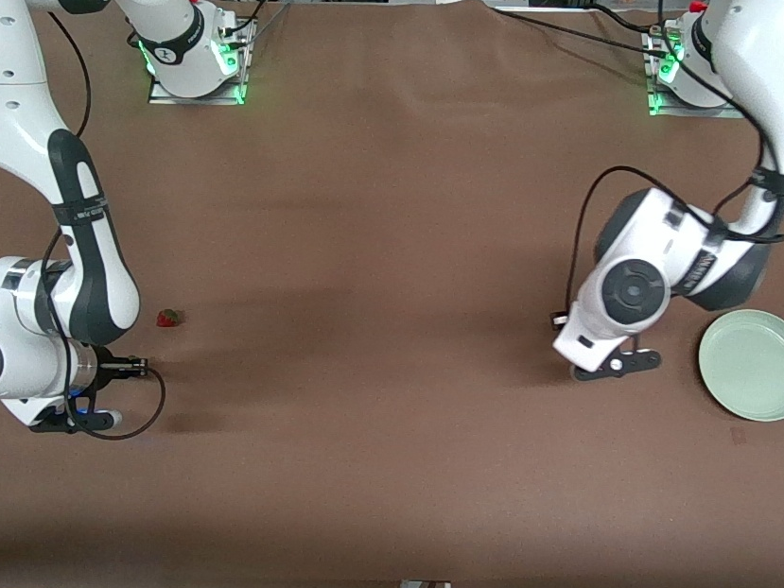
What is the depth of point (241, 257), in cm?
114.6
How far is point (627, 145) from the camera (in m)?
1.220
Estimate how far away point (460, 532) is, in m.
0.994
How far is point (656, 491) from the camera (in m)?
1.012
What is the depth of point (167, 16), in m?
1.089
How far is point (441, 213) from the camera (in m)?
1.177
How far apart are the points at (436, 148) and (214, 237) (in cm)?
45.8
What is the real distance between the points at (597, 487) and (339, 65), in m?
0.970
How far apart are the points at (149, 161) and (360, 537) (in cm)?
82.7
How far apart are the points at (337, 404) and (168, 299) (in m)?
0.371
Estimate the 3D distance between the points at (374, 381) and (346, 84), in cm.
62.3
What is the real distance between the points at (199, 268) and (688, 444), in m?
0.923
